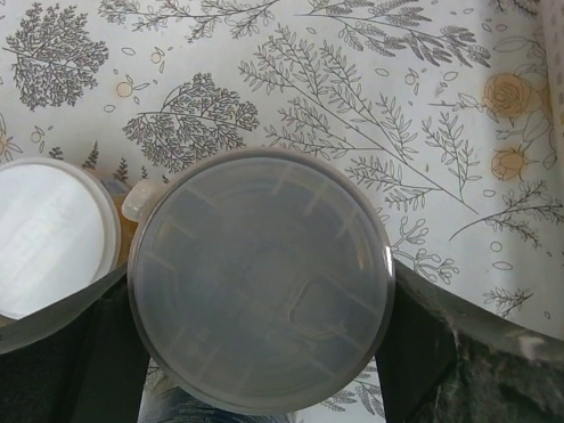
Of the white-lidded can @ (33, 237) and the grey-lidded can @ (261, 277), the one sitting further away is the white-lidded can.
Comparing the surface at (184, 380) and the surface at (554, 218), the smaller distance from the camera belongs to the surface at (184, 380).
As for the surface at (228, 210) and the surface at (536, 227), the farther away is the surface at (536, 227).
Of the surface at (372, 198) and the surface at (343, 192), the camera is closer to the surface at (343, 192).
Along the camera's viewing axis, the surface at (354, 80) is 10.1 inches out.
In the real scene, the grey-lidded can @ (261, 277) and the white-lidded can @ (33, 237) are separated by 4.4 inches, point to point.
